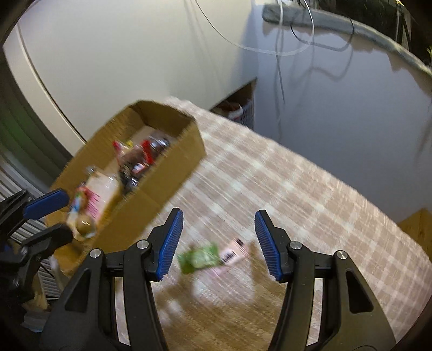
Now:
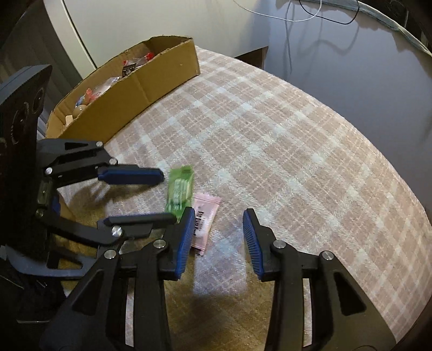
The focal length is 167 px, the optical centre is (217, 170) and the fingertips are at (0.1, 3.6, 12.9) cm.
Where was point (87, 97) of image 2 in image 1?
[85, 199]
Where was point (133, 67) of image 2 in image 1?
[132, 167]
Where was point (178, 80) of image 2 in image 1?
[186, 172]
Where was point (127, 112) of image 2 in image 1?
[139, 223]
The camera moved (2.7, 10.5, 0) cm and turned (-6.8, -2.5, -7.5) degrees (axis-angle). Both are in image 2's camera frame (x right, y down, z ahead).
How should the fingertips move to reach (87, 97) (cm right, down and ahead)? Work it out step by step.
In image 1: (85, 199)
Lens distortion: too large to triangulate
Depth by eye: about 17.6 cm
Right of the camera: about -19.7 cm
Down from the camera: about -11.1 cm
From the fingertips = (right, down, depth) - fingertips = (-19.7, -11.1, 17.6) - (0.1, 3.6, 12.9) = (-19.8, -14.7, 4.7) cm
Is that point where the fingertips would close? no
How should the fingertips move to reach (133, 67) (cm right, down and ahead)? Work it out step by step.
In image 1: (132, 167)
Lens distortion: too large to triangulate
Depth by eye: about 18.6 cm
Right of the camera: about -12.3 cm
Down from the camera: about -15.0 cm
From the fingertips = (right, down, depth) - fingertips = (-12.3, -15.0, 18.6) - (0.1, 3.6, 12.9) = (-12.4, -18.6, 5.7) cm
Is that point where the fingertips would close? no
